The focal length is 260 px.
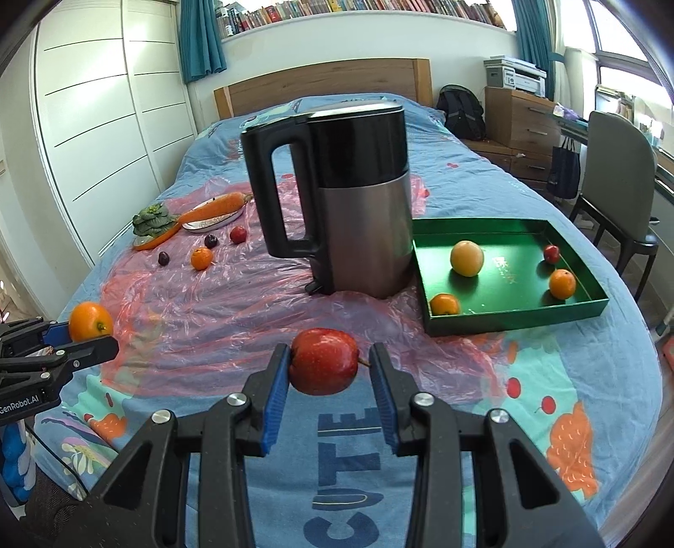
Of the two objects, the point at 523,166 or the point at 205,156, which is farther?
the point at 523,166

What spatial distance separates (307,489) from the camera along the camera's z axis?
0.570 ft

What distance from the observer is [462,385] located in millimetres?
211

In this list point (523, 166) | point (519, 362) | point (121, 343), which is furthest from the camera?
point (523, 166)

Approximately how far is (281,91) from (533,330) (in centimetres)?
192.0

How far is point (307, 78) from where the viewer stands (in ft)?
4.47

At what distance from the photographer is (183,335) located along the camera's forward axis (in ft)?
1.06

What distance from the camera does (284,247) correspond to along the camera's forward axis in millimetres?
272

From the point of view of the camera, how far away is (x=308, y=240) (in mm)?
296

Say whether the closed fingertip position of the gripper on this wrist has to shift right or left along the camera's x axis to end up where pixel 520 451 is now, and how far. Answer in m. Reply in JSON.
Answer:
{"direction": "right", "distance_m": 0.051}

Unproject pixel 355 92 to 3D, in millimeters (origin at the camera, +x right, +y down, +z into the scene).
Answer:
(180, -1289, 1402)

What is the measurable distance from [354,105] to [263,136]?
96 mm

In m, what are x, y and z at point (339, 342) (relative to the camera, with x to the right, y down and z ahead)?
(0.004, 0.025, 0.106)

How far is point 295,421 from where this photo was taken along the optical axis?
0.729 ft

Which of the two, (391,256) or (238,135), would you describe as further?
(238,135)

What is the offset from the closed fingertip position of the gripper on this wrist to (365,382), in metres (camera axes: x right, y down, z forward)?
(0.035, 0.060, 0.109)

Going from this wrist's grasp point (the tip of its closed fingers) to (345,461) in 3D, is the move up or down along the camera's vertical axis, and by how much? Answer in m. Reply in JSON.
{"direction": "down", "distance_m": 0.121}

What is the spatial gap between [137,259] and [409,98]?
5.920 ft

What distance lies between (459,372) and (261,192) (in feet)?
0.85

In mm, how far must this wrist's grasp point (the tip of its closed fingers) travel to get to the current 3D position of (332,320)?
167

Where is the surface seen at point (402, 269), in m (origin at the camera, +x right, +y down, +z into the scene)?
(0.095, -0.017, 0.327)

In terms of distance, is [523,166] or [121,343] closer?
[121,343]

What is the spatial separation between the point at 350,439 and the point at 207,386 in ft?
0.56

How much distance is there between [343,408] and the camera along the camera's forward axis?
0.23 m

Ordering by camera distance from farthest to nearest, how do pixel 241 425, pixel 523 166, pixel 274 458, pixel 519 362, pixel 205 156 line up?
pixel 523 166 > pixel 205 156 > pixel 519 362 > pixel 274 458 > pixel 241 425

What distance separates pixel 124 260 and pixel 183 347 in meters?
0.44

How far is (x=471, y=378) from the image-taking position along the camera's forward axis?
0.697ft
